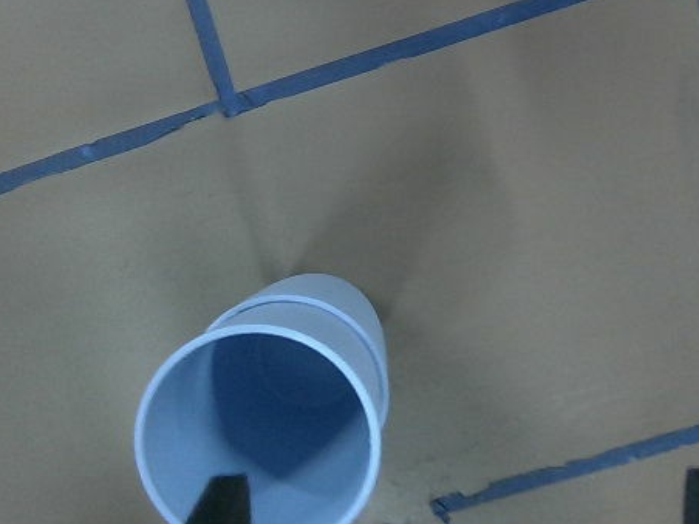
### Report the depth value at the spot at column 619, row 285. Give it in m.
It's 0.358 meters away.

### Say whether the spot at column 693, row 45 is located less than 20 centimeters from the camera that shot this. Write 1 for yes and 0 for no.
0

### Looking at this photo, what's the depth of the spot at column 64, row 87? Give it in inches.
It's roughly 14.7 inches from the lens.

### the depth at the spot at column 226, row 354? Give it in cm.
Roughly 34.3 centimeters.

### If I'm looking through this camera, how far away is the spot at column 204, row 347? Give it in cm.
28.1 centimeters.

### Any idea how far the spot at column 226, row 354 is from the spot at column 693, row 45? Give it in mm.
271 millimeters

